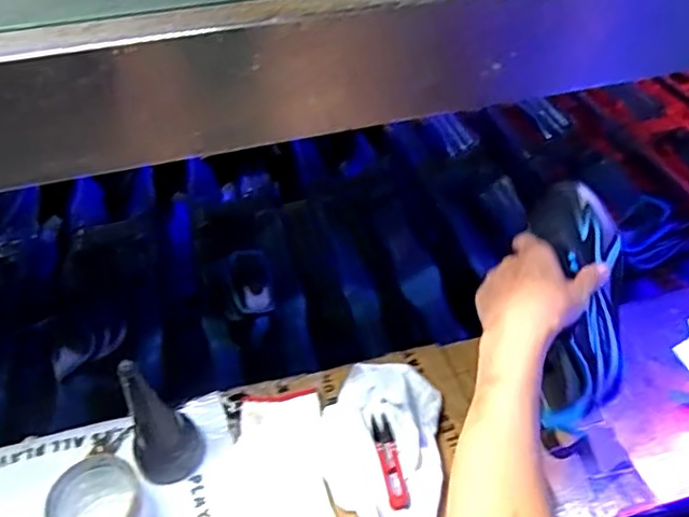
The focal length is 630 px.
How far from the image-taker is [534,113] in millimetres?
1187

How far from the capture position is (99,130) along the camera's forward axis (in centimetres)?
43.9

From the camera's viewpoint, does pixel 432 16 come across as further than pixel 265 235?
No

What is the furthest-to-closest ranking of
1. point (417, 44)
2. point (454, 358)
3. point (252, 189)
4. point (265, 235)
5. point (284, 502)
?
point (252, 189)
point (265, 235)
point (454, 358)
point (284, 502)
point (417, 44)

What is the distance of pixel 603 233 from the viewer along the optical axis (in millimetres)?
590

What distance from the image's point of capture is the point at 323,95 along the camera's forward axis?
46.8cm

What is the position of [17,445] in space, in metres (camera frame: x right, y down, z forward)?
(-0.342, 0.196, 0.656)

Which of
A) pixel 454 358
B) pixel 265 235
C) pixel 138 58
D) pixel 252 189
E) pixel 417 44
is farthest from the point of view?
pixel 252 189

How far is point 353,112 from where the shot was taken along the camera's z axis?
1.580ft

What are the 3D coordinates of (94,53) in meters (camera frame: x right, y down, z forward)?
(-0.162, -0.133, 0.406)

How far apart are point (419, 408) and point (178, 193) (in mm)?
618

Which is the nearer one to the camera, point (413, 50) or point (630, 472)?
point (413, 50)

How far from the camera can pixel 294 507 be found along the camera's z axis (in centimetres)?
59.6

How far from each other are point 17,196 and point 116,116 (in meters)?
0.673

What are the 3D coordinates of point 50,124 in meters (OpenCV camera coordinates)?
(-0.202, -0.092, 0.429)

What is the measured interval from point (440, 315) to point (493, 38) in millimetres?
445

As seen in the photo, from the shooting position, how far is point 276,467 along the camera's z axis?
0.627m

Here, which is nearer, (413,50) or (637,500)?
(413,50)

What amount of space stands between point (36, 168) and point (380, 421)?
1.349 feet

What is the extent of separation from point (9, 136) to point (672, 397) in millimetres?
684

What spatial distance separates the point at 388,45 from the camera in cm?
45.5

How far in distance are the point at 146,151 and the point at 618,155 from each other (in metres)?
1.052

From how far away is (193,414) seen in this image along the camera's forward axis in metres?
0.677
